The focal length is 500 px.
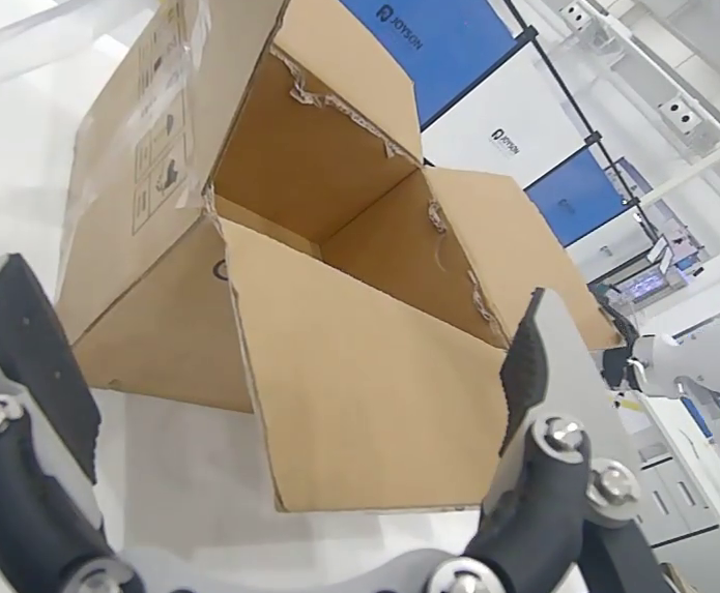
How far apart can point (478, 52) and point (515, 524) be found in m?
3.493

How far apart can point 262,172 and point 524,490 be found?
0.445 meters

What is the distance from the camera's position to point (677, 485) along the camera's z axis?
2736 millimetres

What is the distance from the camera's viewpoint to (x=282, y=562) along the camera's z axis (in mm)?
333

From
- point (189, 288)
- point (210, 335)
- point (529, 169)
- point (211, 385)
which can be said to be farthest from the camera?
point (529, 169)

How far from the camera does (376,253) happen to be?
0.537 meters

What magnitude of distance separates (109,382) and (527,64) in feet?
11.978

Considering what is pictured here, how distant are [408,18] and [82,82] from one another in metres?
2.765

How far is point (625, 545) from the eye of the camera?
0.085 meters

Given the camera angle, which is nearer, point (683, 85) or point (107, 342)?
point (107, 342)

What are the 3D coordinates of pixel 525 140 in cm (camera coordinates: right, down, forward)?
(126.9, -120.7, 395.6)

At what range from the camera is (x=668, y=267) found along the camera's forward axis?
5.795 meters

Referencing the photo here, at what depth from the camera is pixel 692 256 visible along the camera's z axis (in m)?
5.822

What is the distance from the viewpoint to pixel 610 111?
555.3 centimetres

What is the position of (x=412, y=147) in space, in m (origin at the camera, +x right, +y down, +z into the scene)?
(0.056, -0.157, 0.526)

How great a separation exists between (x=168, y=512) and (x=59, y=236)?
0.657 ft

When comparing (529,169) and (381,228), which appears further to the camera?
(529,169)

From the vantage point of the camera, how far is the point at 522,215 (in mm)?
546

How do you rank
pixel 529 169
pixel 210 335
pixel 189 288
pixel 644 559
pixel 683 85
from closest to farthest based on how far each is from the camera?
pixel 644 559 < pixel 189 288 < pixel 210 335 < pixel 529 169 < pixel 683 85

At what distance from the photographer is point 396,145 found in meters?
0.501

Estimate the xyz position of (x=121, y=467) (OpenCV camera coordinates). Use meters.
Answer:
(-0.137, 0.100, 0.273)

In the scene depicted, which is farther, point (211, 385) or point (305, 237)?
point (305, 237)

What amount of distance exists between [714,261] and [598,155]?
7.778 feet
